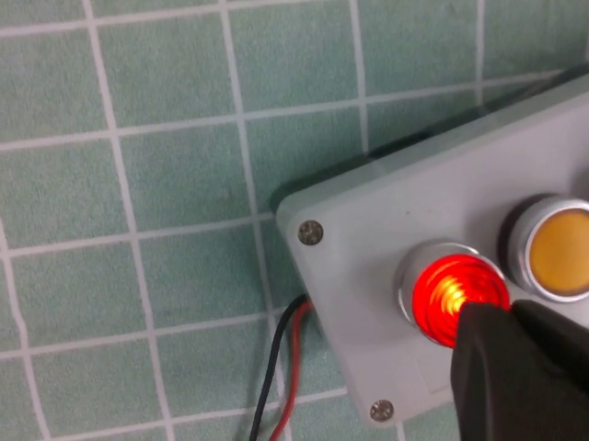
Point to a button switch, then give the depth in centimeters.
<445, 292>, 14.1cm

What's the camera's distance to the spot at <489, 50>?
21.4cm

